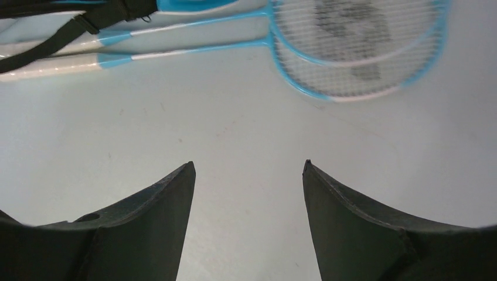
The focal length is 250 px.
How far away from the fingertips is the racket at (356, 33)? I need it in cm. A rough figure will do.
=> 31cm.
